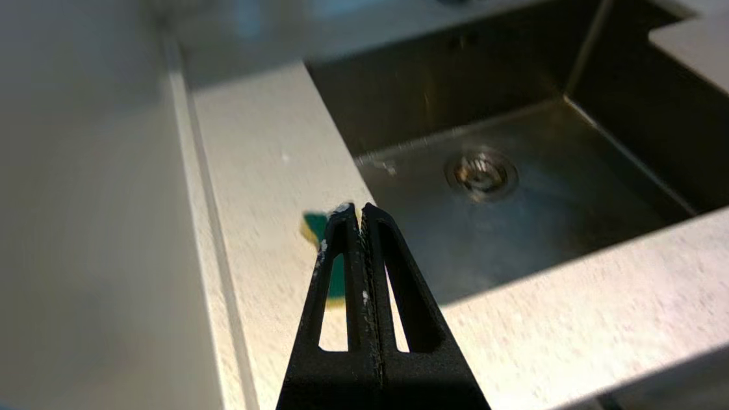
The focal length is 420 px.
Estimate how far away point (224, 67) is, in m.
0.578
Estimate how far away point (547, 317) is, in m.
0.335
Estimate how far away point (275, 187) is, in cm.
44.3
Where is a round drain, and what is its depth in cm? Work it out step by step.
Location: (482, 174)
Edge pixels: (459, 158), (508, 192)
Span in pixels = sqrt((508 - 459)**2 + (192 - 158)**2) = 60 px
True span ~ 10.0 cm
Depth = focal length * true span / span in pixels = 420 * 10.0 / 60 = 70.0 cm
